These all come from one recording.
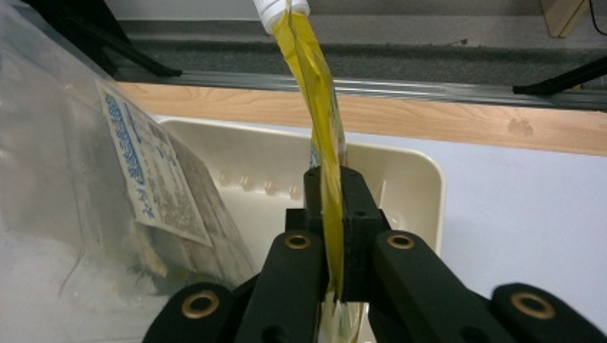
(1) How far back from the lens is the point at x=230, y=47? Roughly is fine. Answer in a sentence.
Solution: It's about 144 cm away.
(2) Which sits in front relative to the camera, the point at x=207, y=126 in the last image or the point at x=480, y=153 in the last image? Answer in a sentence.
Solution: The point at x=207, y=126 in the last image is nearer.
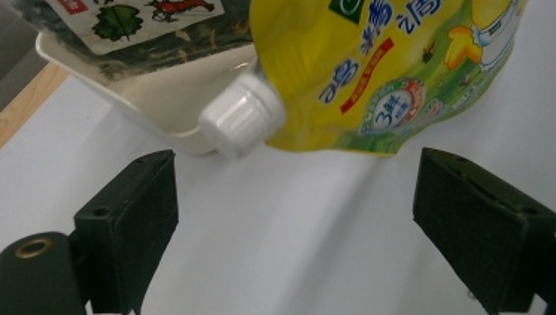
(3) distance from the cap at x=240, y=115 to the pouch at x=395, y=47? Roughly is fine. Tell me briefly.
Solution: ~8 cm
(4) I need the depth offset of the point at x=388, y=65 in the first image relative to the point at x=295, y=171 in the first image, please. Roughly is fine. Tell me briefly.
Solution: Something like 96 cm.
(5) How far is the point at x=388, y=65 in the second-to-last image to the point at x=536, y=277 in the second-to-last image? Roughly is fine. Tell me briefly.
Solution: Straight line: 112 cm.
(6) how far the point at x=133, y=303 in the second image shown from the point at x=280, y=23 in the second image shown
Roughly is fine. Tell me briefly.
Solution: Roughly 8 cm.
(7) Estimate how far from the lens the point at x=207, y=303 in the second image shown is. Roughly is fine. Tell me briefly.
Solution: About 22 cm from the camera.
